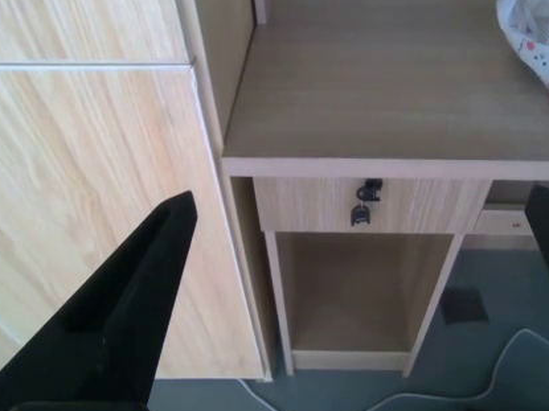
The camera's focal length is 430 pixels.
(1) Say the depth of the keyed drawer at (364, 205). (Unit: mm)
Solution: 526 mm.
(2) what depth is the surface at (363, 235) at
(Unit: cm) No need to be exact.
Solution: 111 cm.
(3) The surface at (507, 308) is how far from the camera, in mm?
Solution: 1049 mm.
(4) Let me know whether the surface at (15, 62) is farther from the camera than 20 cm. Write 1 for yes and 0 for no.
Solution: 1
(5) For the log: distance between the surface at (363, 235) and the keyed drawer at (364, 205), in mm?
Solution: 599 mm.
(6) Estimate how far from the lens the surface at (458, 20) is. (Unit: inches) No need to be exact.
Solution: 27 in.
